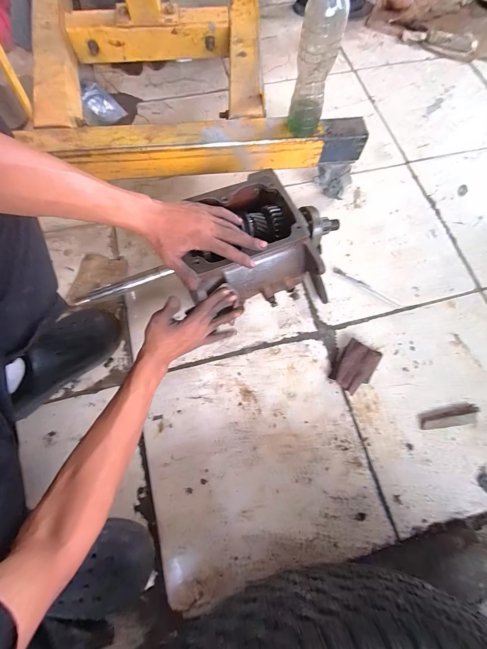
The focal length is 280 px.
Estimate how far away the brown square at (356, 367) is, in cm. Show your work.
Edge pixels: (368, 346), (343, 390)
Physical span ≈ 10.3 cm
Span in the image = sqrt((368 - 343)^2 + (390 - 346)^2) = 51 px
Distance from the camera = focal length * physical span / span in the image = 280 * 10.3 / 51 = 56.5 cm
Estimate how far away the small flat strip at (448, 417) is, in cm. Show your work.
Edge pixels: (417, 421), (479, 411)
Physical span ≈ 12.3 cm
Span in the image = sqrt((479 - 417)^2 + (421 - 411)^2) = 63 px
Distance from the camera = focal length * physical span / span in the image = 280 * 12.3 / 63 = 54.7 cm
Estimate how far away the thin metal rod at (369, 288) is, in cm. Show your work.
Edge pixels: (332, 268), (398, 306)
Physical span ≈ 17.7 cm
Span in the image = sqrt((398 - 332)^2 + (306 - 268)^2) = 76 px
Distance from the camera = focal length * physical span / span in the image = 280 * 17.7 / 76 = 65.2 cm
